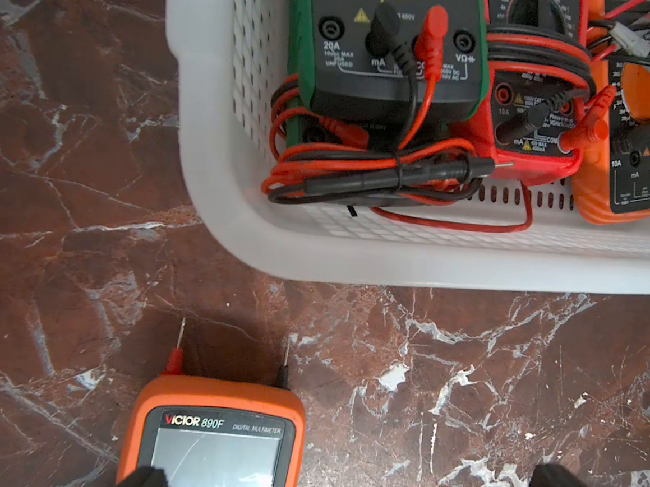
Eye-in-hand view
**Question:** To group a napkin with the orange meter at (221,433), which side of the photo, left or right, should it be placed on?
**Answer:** left

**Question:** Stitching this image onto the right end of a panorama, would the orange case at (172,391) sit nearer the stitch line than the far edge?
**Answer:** yes

